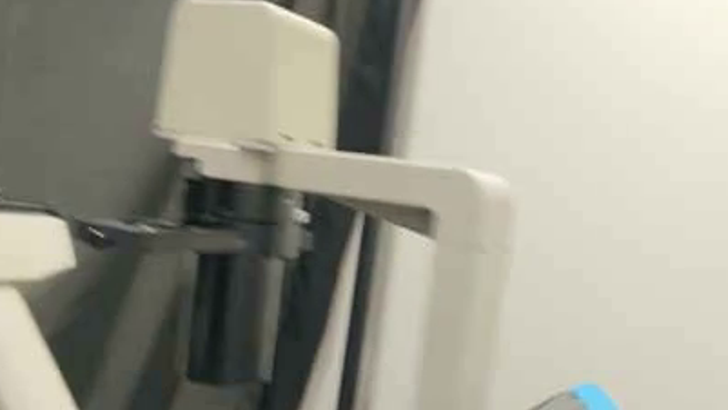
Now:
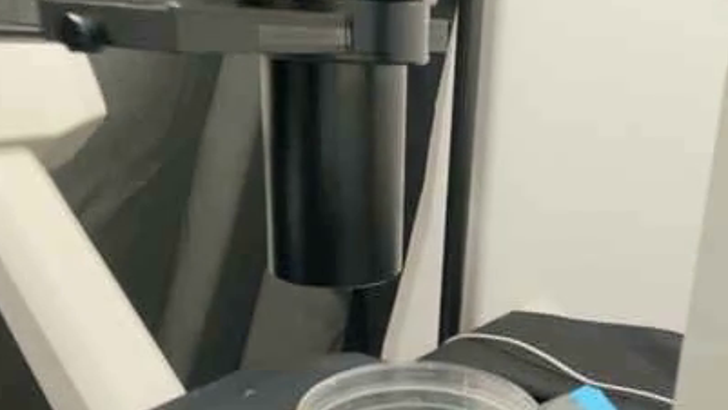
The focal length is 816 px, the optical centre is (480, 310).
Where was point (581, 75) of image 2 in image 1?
hidden
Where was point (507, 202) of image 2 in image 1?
[397, 352]
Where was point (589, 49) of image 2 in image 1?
hidden
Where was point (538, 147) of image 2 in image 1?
[424, 308]
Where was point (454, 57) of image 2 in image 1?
[360, 231]
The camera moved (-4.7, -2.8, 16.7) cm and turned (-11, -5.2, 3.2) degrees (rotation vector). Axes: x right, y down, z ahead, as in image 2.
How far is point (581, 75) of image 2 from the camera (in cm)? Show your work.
Match in image 1: hidden, so can't triangulate
Depth by eye ~ 87.3 cm
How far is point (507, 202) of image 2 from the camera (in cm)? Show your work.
Match in image 1: (397, 352)
Lens distortion: small
Corrected for the turn = (397, 352) rotated by (11, 5.2, -3.2) degrees = (469, 197)
Shift in x = 469 - 507 = -38 px
Pixels from centre = 469 - 480 = -11 px
Depth = (focal length * move right - pixels from centre * move ahead) / shift = (816 * (-4.7) - (-11) * 16.7) / (-38) = (-3835.2 - (-183.7)) / (-38) = -3651.5 / (-38) = 96.1 cm
